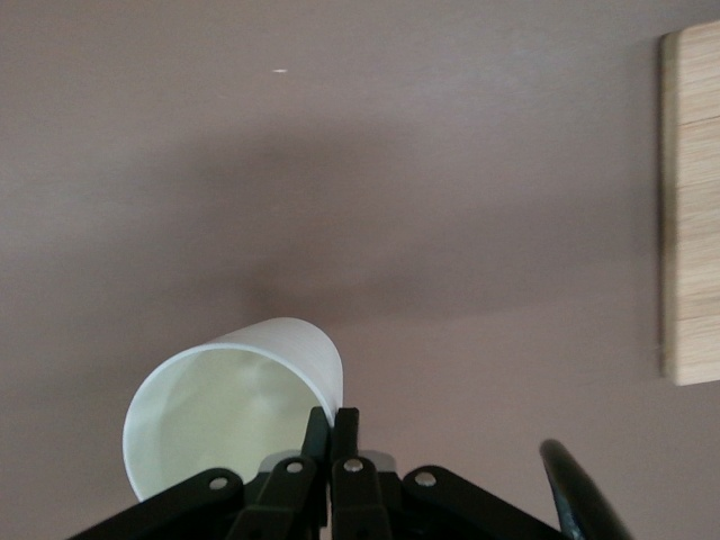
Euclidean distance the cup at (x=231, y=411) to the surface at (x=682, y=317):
30.0 centimeters
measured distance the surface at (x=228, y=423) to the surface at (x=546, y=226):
23.1 centimeters
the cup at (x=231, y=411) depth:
22.4 centimeters
